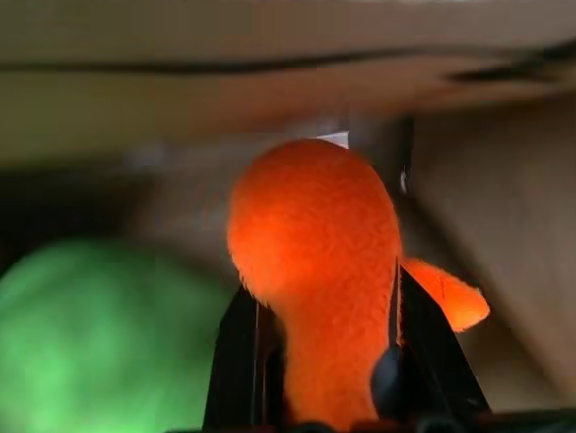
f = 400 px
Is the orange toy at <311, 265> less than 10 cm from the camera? yep
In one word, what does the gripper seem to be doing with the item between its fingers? Grasping
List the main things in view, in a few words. Fuzzy orange item, blurry green object, black gripper fingers
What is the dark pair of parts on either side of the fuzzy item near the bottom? The gripper's fingers
